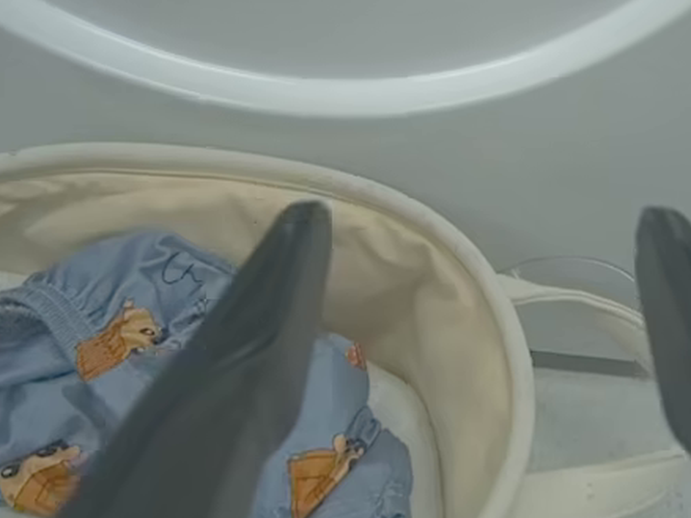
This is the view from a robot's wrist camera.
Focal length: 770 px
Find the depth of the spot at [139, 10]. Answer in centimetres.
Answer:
It's about 38.6 cm away.
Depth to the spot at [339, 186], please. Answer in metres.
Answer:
Estimated at 0.416 m.
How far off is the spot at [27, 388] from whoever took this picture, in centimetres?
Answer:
Its depth is about 42.0 cm.
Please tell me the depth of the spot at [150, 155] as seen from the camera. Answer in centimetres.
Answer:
Somewhere near 42.3 cm.
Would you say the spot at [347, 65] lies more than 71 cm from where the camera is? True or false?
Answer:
False.
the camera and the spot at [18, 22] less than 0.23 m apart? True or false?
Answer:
False.
